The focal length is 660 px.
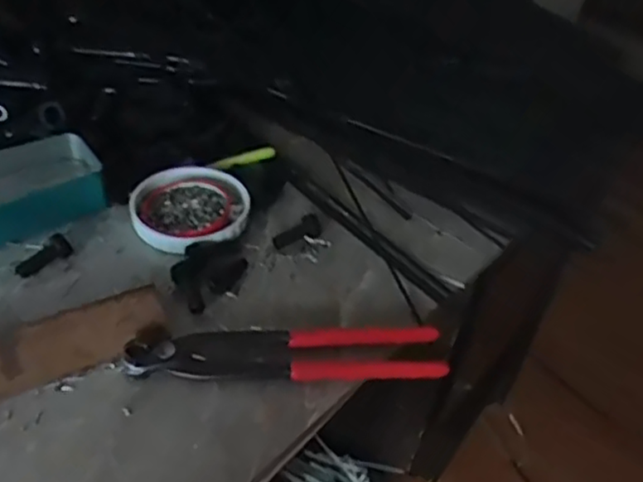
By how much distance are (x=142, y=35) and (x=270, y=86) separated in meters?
0.177

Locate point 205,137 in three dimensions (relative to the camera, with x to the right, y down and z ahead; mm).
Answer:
(-105, -93, 600)

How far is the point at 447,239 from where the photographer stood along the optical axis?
0.536m

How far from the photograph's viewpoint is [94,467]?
359 mm

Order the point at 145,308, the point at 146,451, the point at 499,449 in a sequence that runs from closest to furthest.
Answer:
the point at 146,451, the point at 145,308, the point at 499,449

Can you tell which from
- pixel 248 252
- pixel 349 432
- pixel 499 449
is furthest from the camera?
pixel 499 449

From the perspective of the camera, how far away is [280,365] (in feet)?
1.344

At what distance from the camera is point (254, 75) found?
0.633 meters

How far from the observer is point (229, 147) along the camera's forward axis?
0.607m

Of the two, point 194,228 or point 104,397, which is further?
point 194,228

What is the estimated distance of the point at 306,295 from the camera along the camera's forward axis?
18.68 inches

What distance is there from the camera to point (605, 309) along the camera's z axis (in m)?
1.255

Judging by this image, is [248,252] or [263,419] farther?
[248,252]

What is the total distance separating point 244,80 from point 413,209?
0.210 m

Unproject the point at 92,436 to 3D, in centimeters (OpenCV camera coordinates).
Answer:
(-12.9, 11.0, 37.4)

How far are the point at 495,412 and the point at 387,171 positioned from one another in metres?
0.960

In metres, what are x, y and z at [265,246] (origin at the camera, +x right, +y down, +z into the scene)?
(-0.043, 0.004, 0.505)

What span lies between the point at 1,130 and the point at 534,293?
0.939 meters

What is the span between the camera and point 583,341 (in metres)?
1.338

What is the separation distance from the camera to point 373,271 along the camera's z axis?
49.3 centimetres

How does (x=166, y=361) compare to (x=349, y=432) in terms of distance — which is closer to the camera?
(x=166, y=361)

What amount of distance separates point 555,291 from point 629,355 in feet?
1.156

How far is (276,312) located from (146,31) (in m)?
0.395
